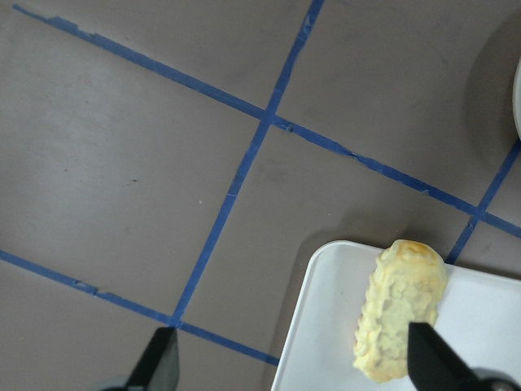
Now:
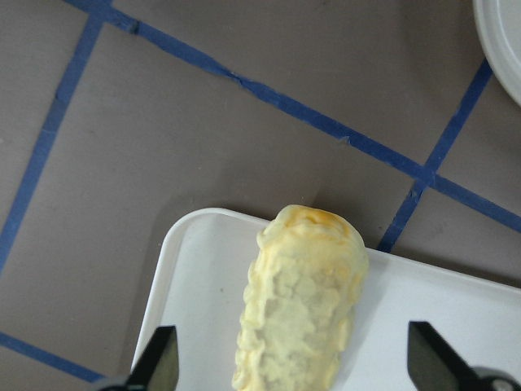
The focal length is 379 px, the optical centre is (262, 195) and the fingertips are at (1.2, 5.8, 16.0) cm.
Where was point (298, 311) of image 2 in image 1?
[404, 306]
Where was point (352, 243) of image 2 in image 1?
[439, 264]
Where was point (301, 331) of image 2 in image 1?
[405, 319]
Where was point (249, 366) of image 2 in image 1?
[369, 341]
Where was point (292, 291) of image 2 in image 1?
[401, 294]
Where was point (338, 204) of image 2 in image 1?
[420, 233]
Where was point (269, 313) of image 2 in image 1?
[385, 308]
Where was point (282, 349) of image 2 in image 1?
[393, 330]
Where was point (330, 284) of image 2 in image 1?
[425, 290]
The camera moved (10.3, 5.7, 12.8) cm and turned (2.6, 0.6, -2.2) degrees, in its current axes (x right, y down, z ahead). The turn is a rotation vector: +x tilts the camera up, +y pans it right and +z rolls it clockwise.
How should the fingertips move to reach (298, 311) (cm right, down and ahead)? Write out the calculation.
Match in image 1: (404, 306)
Lens distortion: small
Corrected for the turn = (404, 306) rotated by (-2.6, -0.6, 2.2) degrees = (397, 330)
Shift in x = 397 - 298 = 99 px
Pixels from centre = 397 - 262 = 135 px
Depth = (focal length * move right - pixels from centre * move ahead) / shift = (379 * 10.3 - 135 * 12.8) / 99 = (3903.7 - 1728) / 99 = 2175.7 / 99 = 22.0 cm
Right of the camera = (x - centre x) * depth / focal length = (298 - 262) * 22.0 / 379 = 2.1 cm
Down from the camera = (y - centre y) * depth / focal length = (311 - 195) * 22.0 / 379 = 6.7 cm
Offset = (right, down, depth) - fingertips = (2.1, 6.7, 22.0) - (1.2, 5.8, 16.0) = (0.9, 0.9, 6.0) cm
Between the fingers? no
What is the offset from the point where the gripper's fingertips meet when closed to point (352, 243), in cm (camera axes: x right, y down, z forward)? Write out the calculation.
Match in image 1: (439, 264)
Lens distortion: small
Corrected for the turn = (439, 264) rotated by (-2.6, -0.6, 2.2) degrees = (433, 288)
Shift in x = 433 - 352 = 81 px
Pixels from centre = 433 - 262 = 171 px
Depth = (focal length * move right - pixels from centre * move ahead) / shift = (379 * 10.3 - 171 * 12.8) / 81 = (3903.7 - 2188.8) / 81 = 1714.9 / 81 = 21.2 cm
Right of the camera = (x - centre x) * depth / focal length = (352 - 262) * 21.2 / 379 = 5.0 cm
Down from the camera = (y - centre y) * depth / focal length = (243 - 195) * 21.2 / 379 = 2.7 cm
Offset = (right, down, depth) - fingertips = (5.0, 2.7, 21.2) - (1.2, 5.8, 16.0) = (3.8, -3.1, 5.2) cm
Between the fingers? no
